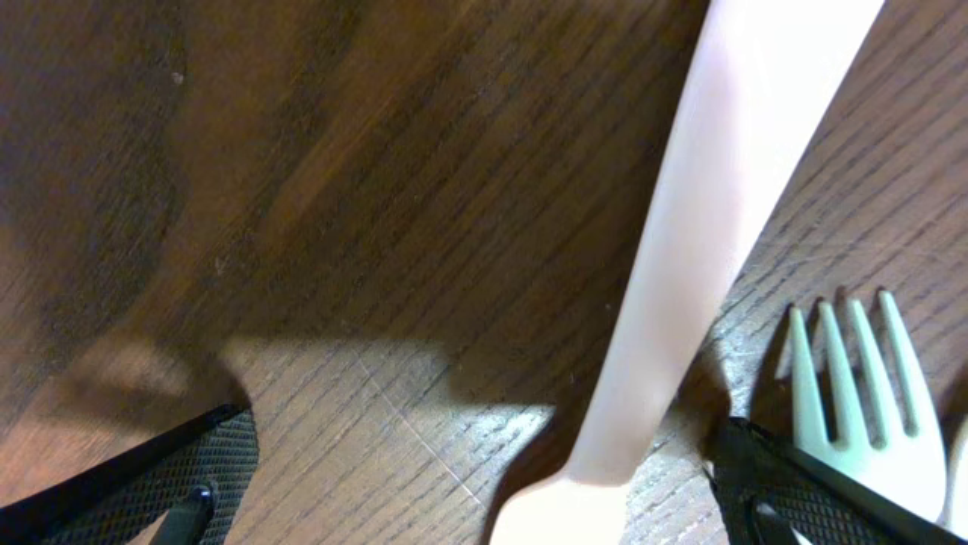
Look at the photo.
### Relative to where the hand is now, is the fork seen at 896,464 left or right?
right

